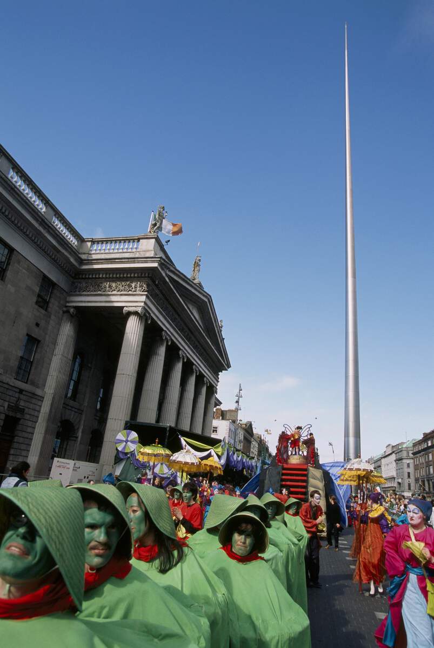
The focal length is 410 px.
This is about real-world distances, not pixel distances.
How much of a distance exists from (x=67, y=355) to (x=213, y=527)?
20.9 meters

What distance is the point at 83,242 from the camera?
85.8 ft

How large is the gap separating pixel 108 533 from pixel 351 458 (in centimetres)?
2997

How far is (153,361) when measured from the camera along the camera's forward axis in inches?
1033

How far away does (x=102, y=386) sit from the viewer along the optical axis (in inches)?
1168

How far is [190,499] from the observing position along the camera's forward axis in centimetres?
754

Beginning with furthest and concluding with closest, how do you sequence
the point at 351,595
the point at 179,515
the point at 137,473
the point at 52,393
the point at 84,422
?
1. the point at 84,422
2. the point at 52,393
3. the point at 137,473
4. the point at 351,595
5. the point at 179,515

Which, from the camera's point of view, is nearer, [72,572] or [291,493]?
[72,572]

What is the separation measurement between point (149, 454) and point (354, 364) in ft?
68.6

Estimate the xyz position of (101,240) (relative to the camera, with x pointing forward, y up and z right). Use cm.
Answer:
(2589, 534, -735)

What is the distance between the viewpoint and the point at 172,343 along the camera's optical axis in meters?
29.0

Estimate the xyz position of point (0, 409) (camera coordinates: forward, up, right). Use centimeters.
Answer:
(1888, -394, -1004)

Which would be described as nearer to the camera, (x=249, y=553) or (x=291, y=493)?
(x=249, y=553)

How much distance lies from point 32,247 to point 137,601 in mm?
21689

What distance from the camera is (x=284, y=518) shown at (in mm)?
8172

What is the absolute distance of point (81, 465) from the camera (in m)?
18.0

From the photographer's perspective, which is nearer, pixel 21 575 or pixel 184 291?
pixel 21 575

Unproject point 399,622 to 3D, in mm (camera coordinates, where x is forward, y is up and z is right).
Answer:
(5258, -3861, 2358)

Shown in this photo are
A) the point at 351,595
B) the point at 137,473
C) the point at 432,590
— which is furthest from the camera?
the point at 137,473

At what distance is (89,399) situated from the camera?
27.3 meters

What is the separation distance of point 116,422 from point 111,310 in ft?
23.1

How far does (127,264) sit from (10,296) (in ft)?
22.8

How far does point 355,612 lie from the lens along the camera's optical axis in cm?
810
